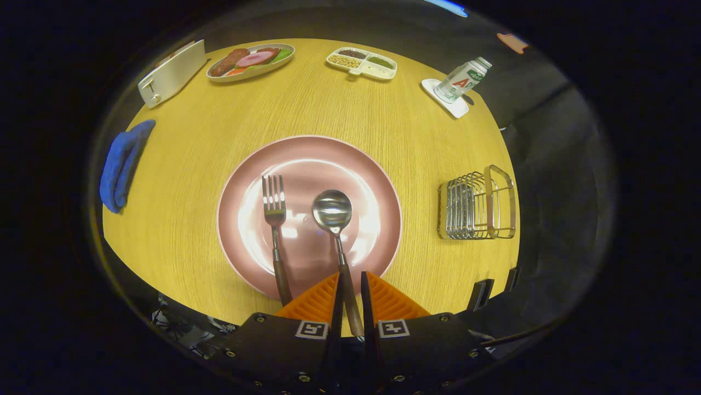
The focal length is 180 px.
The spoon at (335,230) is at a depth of 18.8 cm.
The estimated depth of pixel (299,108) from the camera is 22.8 cm.
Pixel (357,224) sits 20.6 cm from the camera.
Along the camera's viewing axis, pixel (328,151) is 20.3 cm out.
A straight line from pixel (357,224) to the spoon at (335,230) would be 3.0 cm long.
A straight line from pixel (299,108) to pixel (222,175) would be 15.9 cm long.
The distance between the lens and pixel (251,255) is 16.4 cm.
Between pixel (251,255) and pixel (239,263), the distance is 1.8 cm.
